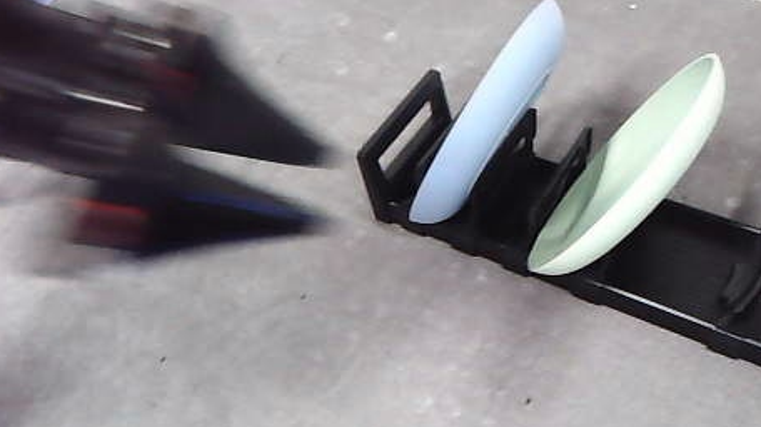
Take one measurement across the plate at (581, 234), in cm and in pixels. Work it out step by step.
Actual size ≈ 17.1 cm
Opposite edges: (540, 272), (723, 74)
Apparent size = sqrt((723 - 540)^2 + (272 - 74)^2) = 270 px
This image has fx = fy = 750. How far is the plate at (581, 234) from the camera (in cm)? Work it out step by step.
Distance = focal length * actual size / apparent size = 750 * 17.1 / 270 = 47.5 cm
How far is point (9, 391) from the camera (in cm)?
61.0
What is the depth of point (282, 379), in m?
0.59
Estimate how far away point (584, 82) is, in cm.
74.1
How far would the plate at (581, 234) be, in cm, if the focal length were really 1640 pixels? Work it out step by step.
Distance = focal length * actual size / apparent size = 1640 * 17.1 / 270 = 103.9 cm
